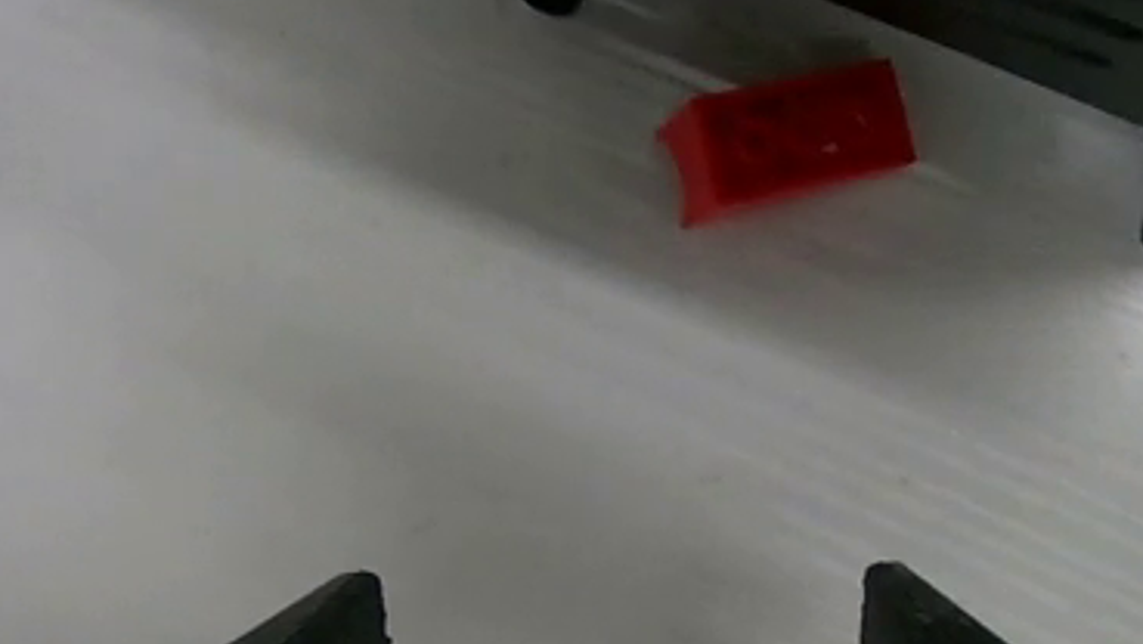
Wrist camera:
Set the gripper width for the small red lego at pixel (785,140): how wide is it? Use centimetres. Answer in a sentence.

I'd say 1.7 cm.

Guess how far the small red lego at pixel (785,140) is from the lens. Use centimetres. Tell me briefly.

Maybe 17.5 cm.

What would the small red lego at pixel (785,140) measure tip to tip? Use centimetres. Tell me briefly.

About 3.5 cm.

